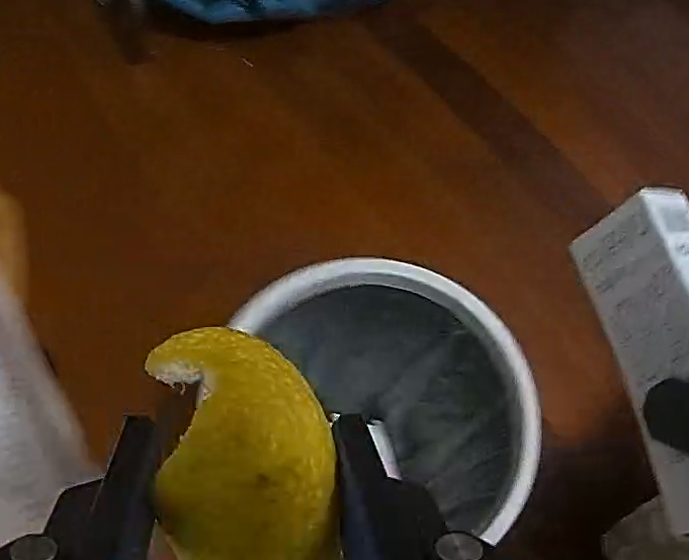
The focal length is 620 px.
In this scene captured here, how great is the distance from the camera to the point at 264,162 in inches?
33.53

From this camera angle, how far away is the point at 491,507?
42.6cm

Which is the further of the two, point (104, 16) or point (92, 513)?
point (104, 16)

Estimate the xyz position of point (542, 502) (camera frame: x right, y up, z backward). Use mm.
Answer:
(248, -266, -697)

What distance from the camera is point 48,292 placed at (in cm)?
69.6

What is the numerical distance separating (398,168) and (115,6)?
0.57 meters

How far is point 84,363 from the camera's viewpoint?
66.6cm

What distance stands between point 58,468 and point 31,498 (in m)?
0.03

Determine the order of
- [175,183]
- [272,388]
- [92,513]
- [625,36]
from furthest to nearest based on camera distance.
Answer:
[625,36]
[175,183]
[272,388]
[92,513]

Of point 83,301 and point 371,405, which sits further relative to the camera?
point 83,301

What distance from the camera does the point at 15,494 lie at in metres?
0.21

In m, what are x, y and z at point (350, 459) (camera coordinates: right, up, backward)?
(0.002, -0.030, -0.103)

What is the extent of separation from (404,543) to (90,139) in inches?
33.65

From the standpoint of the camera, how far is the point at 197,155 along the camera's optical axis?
83.7 cm

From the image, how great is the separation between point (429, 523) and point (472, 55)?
1093mm

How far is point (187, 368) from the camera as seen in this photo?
117mm

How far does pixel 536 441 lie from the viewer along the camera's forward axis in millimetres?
435

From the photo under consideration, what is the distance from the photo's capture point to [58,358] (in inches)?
25.99

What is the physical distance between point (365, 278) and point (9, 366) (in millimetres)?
282

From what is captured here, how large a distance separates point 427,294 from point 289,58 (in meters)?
0.62

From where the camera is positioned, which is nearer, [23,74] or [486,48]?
[23,74]

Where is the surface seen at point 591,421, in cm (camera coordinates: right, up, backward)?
(32.9, -18.3, -76.2)

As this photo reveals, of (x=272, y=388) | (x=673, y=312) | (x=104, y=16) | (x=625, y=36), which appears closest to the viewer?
(x=272, y=388)
